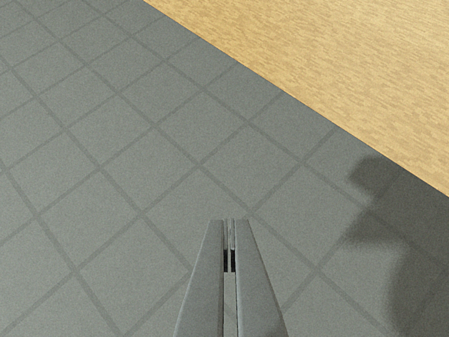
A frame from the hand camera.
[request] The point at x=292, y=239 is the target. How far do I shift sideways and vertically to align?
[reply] 0.038m right, 0.051m down.
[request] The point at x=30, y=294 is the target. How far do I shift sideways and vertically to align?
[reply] 0.113m left, 0.075m down.
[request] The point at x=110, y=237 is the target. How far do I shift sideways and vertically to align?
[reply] 0.072m left, 0.056m down.
